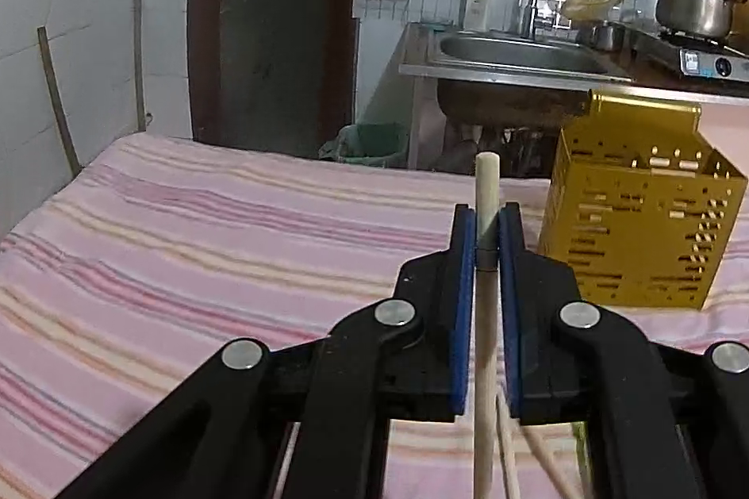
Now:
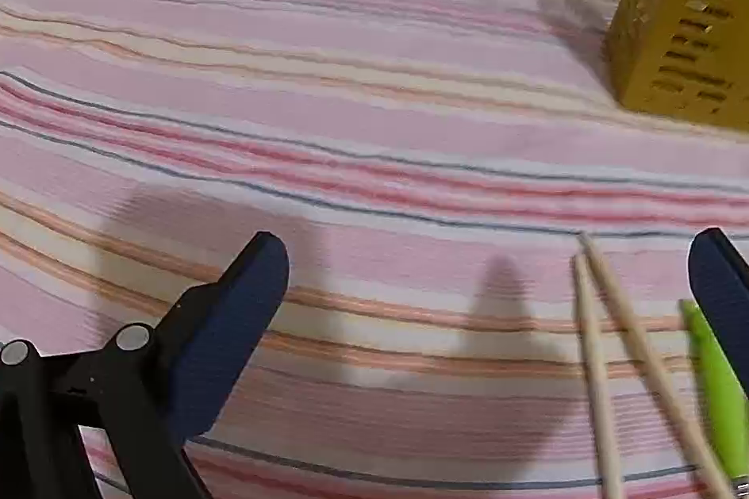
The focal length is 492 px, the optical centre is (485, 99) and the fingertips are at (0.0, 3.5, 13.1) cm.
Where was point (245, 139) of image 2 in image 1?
[287, 326]
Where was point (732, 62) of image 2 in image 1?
[618, 261]
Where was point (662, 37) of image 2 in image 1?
[562, 252]
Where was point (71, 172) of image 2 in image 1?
[161, 335]
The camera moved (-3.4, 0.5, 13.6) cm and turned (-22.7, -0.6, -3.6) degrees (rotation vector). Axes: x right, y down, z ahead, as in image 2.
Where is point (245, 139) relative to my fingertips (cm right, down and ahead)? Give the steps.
In image 1: (287, 326)
Lens distortion: too large to triangulate
Estimated depth ≈ 20.7 cm
Right of the camera ≈ -11.1 cm
Down from the camera ≈ 1.8 cm
Offset = (right, down, depth) − fingertips = (-11.1, 1.8, 20.7) − (0.0, 3.5, 13.1) = (-11.1, -1.7, 7.6) cm
Between the fingers? no
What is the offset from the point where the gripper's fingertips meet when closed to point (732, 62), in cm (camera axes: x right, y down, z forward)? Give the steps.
In image 1: (618, 261)
Lens distortion: too large to triangulate
Estimated depth ≈ 25.4 cm
Right of the camera ≈ 14.1 cm
Down from the camera ≈ -2.1 cm
Offset = (right, down, depth) − fingertips = (14.1, -2.1, 25.4) − (0.0, 3.5, 13.1) = (14.1, -5.6, 12.3) cm
Between the fingers? no
